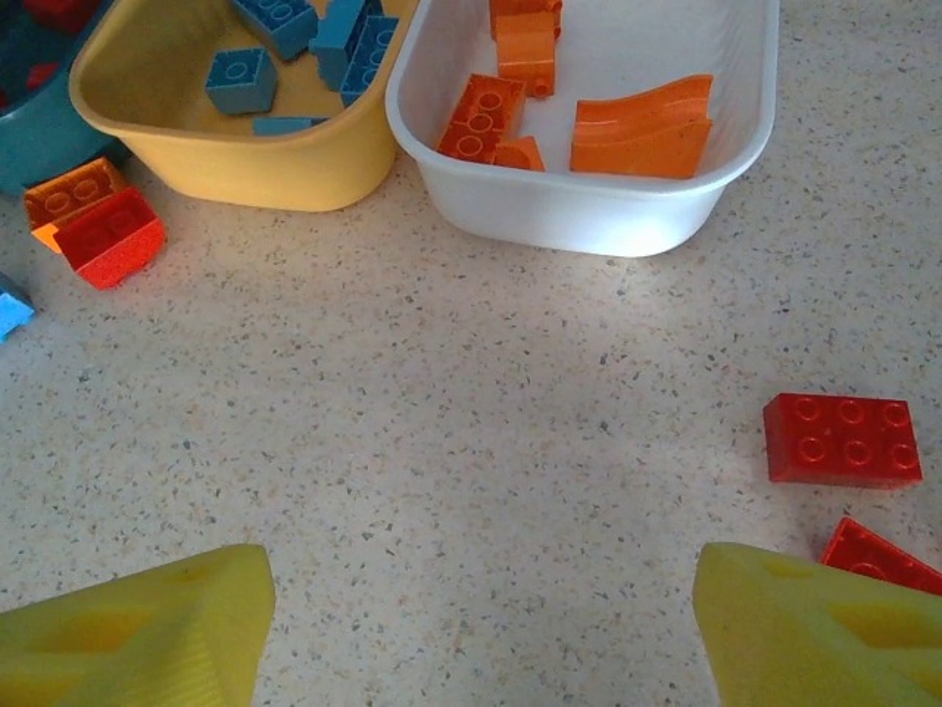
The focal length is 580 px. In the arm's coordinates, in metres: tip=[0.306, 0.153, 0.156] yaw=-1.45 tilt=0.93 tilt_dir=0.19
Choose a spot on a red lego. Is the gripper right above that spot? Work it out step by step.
Red lego: pixel (835, 441)
Spot straight below the gripper: (514, 617)
Gap right in the picture ≈ 0.125 m
Gap up in the picture ≈ 0.058 m
Picture right, in the arm's axes = (cos(yaw), sin(yaw)) = (cos(-1.45), sin(-1.45)) = (0.121, -0.993)
Picture up, in the arm's axes = (-sin(yaw), cos(yaw)) = (0.993, 0.121)
Move = gap right * picture right + gap up * picture up = 0.125 * (0.121, -0.993) + 0.058 * (0.993, 0.121) = (0.073, -0.117) m
New position = tip + move = (0.306, 0.153) + (0.073, -0.117) = (0.379, 0.036) m
Distance to move = sqrt(0.073^2 + (-0.117)^2) = 0.138 m
Lined up (within 0.02 m)? 0.138 >= 0.02, so no
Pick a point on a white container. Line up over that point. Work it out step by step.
White container: pixel (623, 47)
Spot straight below the gripper: (514, 617)
Gap right in the picture ≈ 0.077 m
Gap up in the picture ≈ 0.307 m
Picture right, in the arm's axes = (cos(yaw), sin(yaw)) = (cos(-1.45), sin(-1.45)) = (0.121, -0.993)
Picture up, in the arm's axes = (-sin(yaw), cos(yaw)) = (0.993, 0.121)
Move = gap right * picture right + gap up * picture up = 0.077 * (0.121, -0.993) + 0.307 * (0.993, 0.121) = (0.314, -0.039) m
New position = tip + move = (0.306, 0.153) + (0.314, -0.039) = (0.620, 0.114) m
Distance to move = sqrt(0.314^2 + (-0.039)^2) = 0.316 m
Lined up to begin with (within 0.02 m)? 0.316 >= 0.02, so no
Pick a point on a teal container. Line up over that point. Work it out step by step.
Teal container: pixel (47, 140)
Spot straight below the gripper: (514, 617)
Gap right in the picture ≈ -0.231 m
Gap up in the picture ≈ 0.224 m
Picture right, in the arm's axes = (cos(yaw), sin(yaw)) = (cos(-1.45), sin(-1.45)) = (0.121, -0.993)
Picture up, in the arm's axes = (-sin(yaw), cos(yaw)) = (0.993, 0.121)
Move = gap right * picture right + gap up * picture up = -0.231 * (0.121, -0.993) + 0.224 * (0.993, 0.121) = (0.194, 0.256) m
New position = tip + move = (0.306, 0.153) + (0.194, 0.256) = (0.500, 0.409) m
Distance to move = sqrt(0.194^2 + 0.256^2) = 0.321 m
Lined up to begin with (within 0.02 m)? 0.321 >= 0.02, so no
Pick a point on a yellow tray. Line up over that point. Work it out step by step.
Yellow tray: pixel (139, 72)
Spot straight below the gripper: (514, 617)
Gap right in the picture ≈ -0.195 m
Gap up in the picture ≈ 0.272 m
Picture right, in the arm's axes = (cos(yaw), sin(yaw)) = (cos(-1.45), sin(-1.45)) = (0.121, -0.993)
Picture up, in the arm's axes = (-sin(yaw), cos(yaw)) = (0.993, 0.121)
Move = gap right * picture right + gap up * picture up = -0.195 * (0.121, -0.993) + 0.272 * (0.993, 0.121) = (0.247, 0.227) m
New position = tip + move = (0.306, 0.153) + (0.247, 0.227) = (0.553, 0.380) m
Distance to move = sqrt(0.247^2 + 0.227^2) = 0.335 m
Lined up to begin with (within 0.02 m)? 0.335 >= 0.02, so no
